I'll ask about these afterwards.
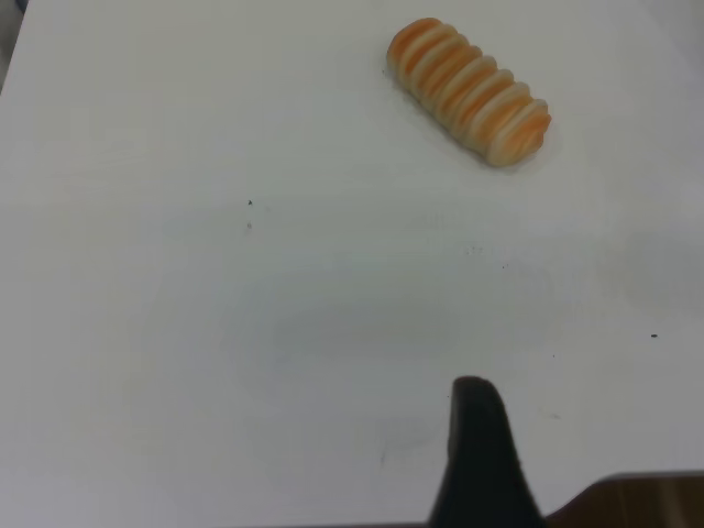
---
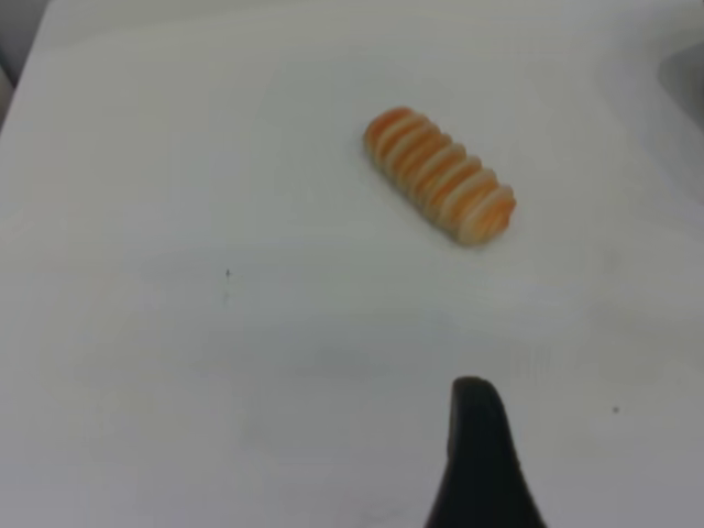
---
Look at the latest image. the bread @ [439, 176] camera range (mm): 532
